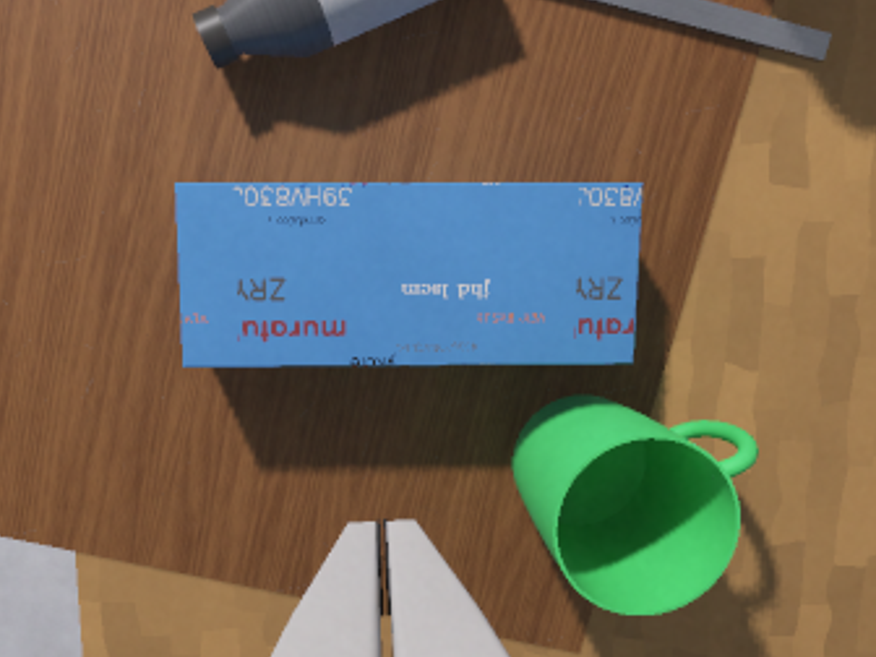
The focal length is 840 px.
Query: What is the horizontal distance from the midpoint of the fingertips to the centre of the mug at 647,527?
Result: Around 16.4 cm
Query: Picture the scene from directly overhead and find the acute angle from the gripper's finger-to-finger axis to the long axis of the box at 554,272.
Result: Around 2°
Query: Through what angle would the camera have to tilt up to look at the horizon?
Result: Around 81°
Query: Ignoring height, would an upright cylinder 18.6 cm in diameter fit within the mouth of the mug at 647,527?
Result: No
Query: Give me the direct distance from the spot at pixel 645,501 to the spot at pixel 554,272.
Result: Around 16.9 cm
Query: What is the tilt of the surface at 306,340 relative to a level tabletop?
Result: Around 0°
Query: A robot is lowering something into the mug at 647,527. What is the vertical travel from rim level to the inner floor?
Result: Around 11.6 cm
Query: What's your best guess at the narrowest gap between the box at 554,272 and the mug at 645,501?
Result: Around 2.7 cm
